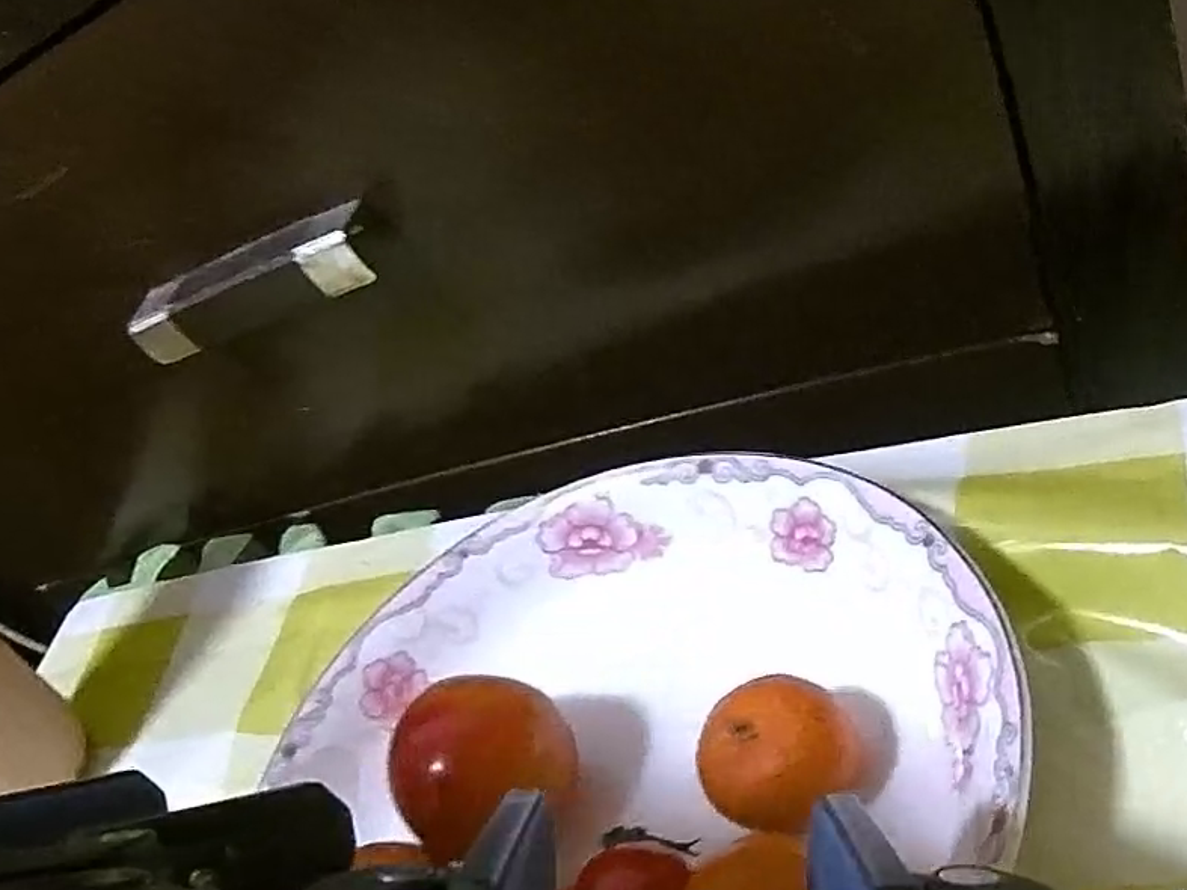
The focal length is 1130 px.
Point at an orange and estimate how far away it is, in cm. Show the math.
Position in the image: (779, 741)
Endpoints: (715, 808), (834, 699)
Size in pixels = √((834 - 715)² + (808 - 699)²) = 161 px
True size ≈ 3.2 cm
Distance = focal length × true size / size in pixels = 1130 × 3.2 / 161 = 22.5 cm
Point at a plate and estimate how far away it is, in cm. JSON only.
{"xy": [635, 592], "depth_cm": 28.7}
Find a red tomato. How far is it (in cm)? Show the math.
Position in the image: (477, 741)
Endpoints: (395, 803), (554, 704)
Size in pixels = √((554 - 395)² + (803 - 704)²) = 187 px
True size ≈ 4.2 cm
Distance = focal length × true size / size in pixels = 1130 × 4.2 / 187 = 25.4 cm
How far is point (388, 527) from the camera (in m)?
0.372
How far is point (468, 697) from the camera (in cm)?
24.1
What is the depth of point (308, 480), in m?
0.404
